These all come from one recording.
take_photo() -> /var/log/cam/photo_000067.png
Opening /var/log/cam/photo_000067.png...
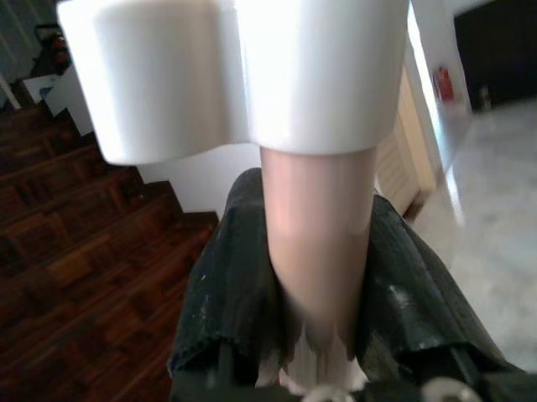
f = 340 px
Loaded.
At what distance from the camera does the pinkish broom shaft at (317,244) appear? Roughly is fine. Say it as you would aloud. Five centimetres
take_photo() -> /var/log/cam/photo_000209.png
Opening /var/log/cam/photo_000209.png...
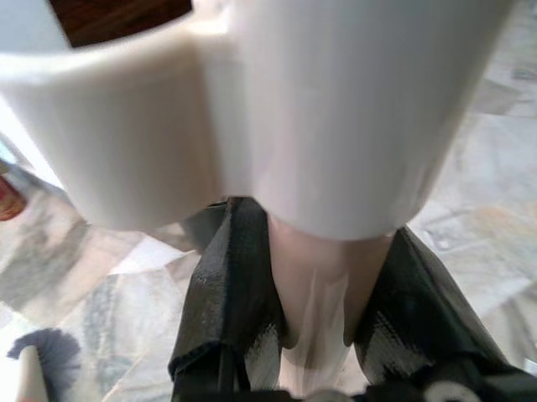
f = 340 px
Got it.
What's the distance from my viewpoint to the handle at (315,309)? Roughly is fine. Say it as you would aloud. Six centimetres
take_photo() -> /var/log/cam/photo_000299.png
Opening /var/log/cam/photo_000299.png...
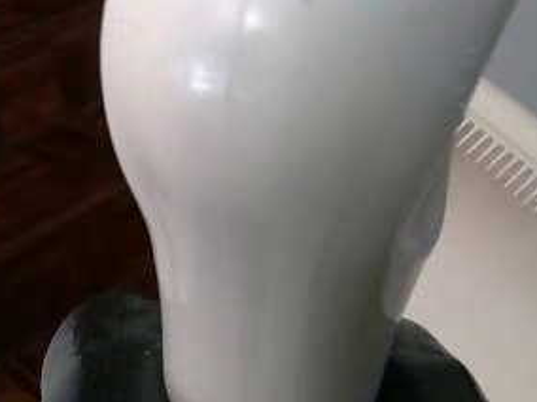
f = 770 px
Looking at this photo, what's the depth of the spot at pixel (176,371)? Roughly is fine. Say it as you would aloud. Seven centimetres
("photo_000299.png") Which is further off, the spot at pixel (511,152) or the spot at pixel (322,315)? The spot at pixel (511,152)
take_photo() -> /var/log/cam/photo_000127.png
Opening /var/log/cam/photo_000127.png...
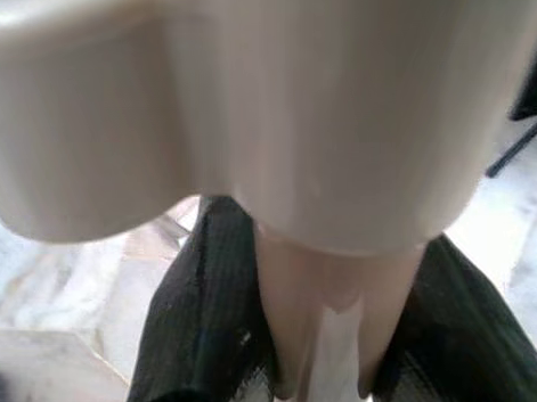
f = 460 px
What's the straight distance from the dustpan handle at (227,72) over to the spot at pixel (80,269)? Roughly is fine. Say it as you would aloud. Ninety-two centimetres
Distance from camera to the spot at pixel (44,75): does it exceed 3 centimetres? Yes
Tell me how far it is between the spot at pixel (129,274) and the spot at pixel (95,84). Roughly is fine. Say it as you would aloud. Eighty-nine centimetres
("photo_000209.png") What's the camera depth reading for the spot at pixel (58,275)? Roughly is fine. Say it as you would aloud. Eighty-eight centimetres
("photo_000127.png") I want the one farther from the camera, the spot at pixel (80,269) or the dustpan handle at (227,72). The spot at pixel (80,269)
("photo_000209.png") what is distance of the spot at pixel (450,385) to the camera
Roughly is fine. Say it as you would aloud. Six centimetres
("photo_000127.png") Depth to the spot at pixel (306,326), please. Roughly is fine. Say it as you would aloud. Six centimetres
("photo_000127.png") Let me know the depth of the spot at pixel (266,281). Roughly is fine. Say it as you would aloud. Seven centimetres
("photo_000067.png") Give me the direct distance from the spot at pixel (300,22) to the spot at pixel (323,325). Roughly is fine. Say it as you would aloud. Five centimetres
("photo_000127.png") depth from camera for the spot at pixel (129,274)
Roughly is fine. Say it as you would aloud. Eighty-nine centimetres
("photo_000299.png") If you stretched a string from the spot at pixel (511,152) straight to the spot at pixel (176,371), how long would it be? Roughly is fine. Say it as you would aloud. Forty-one centimetres
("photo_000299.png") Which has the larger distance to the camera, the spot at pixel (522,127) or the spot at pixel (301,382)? The spot at pixel (522,127)
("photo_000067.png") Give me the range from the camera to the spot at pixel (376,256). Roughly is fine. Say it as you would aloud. Six centimetres
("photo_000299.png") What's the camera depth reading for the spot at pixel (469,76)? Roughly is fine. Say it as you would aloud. Seven centimetres
